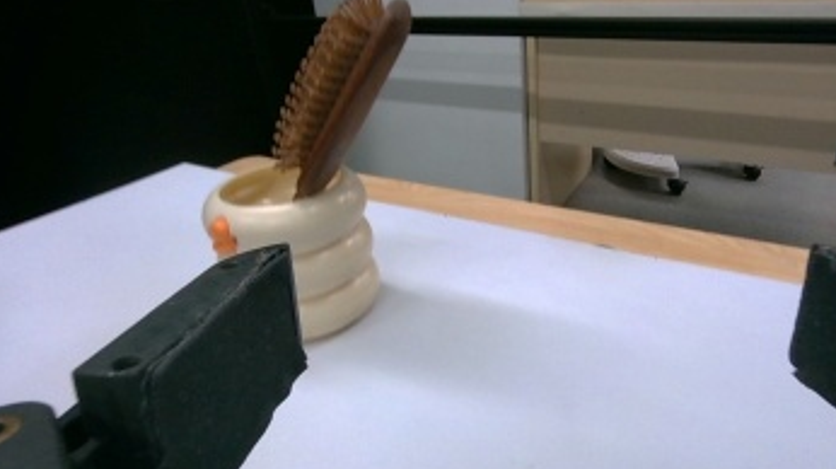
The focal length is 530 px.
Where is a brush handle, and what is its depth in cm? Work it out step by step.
Location: (385, 42)
Edges: (306, 194), (407, 1)
Apparent span = √((407 − 306)² + (194 − 1)²) = 218 px
Physical span ≈ 12.5 cm
Depth = focal length × physical span ÷ apparent span = 530 × 12.5 ÷ 218 = 30.4 cm
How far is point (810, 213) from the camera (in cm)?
175.8
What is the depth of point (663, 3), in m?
1.241
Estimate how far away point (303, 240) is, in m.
0.314
